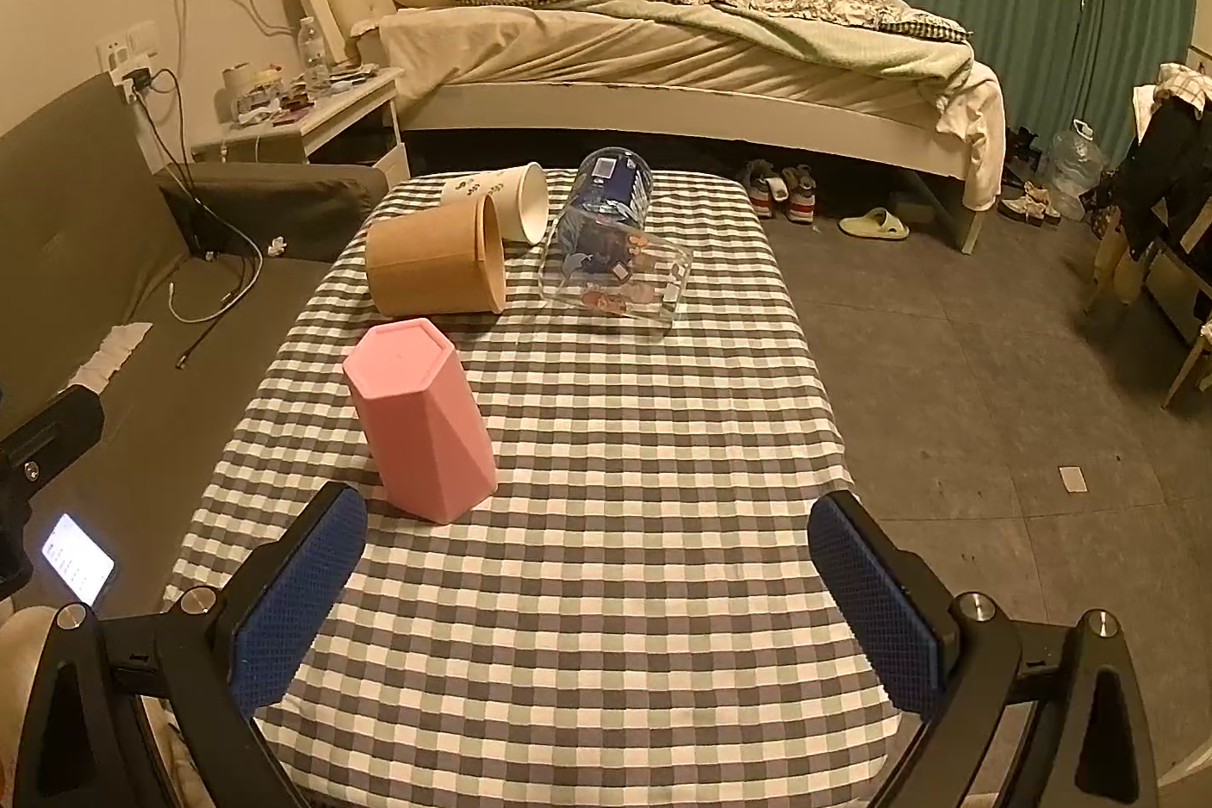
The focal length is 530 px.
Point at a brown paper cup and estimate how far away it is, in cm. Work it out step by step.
Position in the image: (429, 261)
Endpoints: (430, 209), (439, 313)
Apparent span = sqrt((439 - 430)^2 + (313 - 209)^2) = 104 px
True span ≈ 7.2 cm
Distance = focal length * true span / apparent span = 530 * 7.2 / 104 = 36.7 cm
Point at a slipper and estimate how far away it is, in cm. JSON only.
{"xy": [874, 226], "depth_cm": 143.9}
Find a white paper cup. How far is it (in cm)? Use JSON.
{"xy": [515, 191], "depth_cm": 41.8}
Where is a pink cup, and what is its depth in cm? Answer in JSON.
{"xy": [410, 394], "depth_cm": 21.1}
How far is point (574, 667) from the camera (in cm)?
20.7
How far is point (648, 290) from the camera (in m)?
0.35
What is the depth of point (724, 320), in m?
0.38
